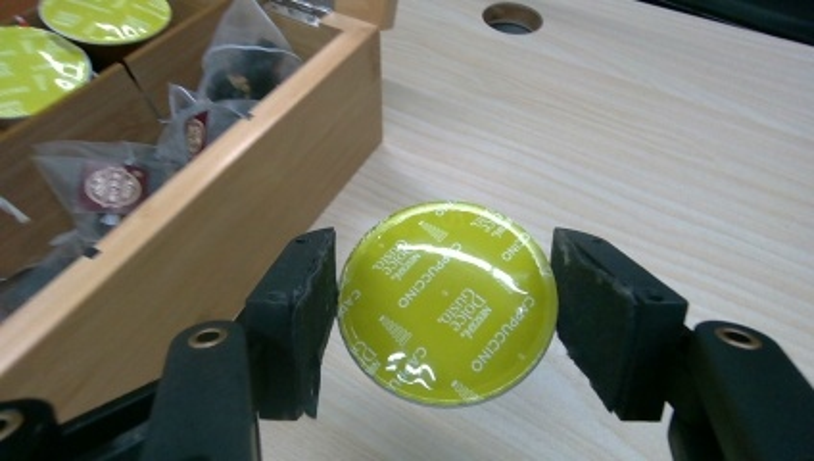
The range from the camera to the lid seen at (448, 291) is 8.8 cm.
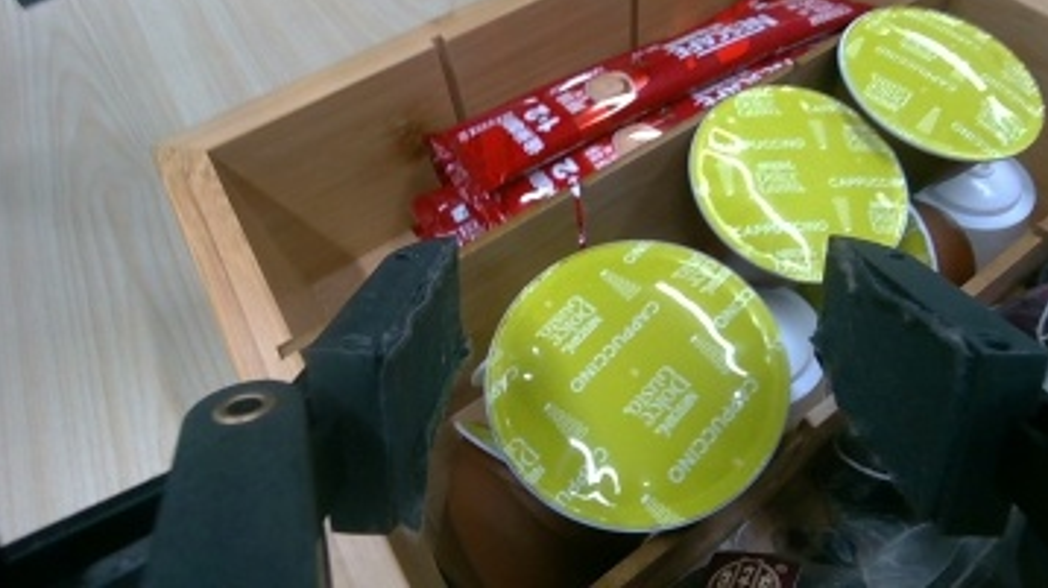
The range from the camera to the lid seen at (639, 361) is 11.1 cm.
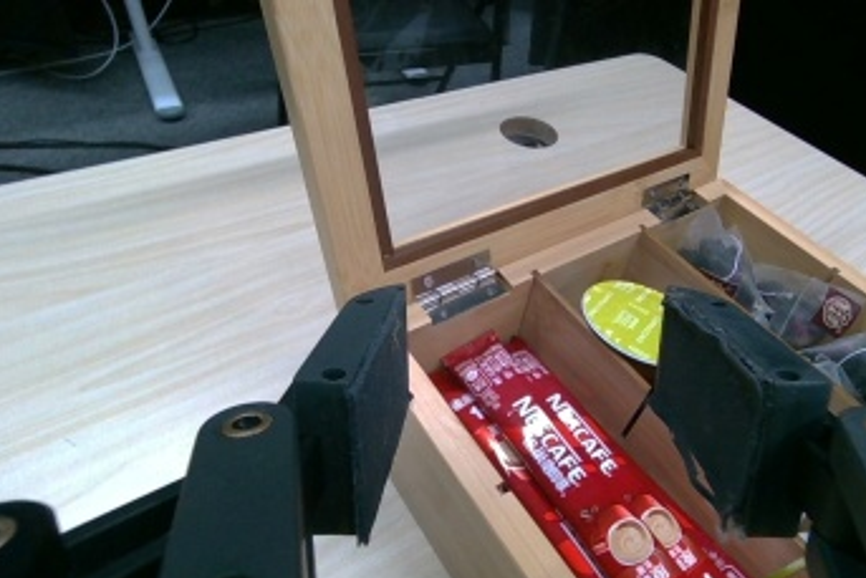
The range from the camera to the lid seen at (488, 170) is 22.7 cm.
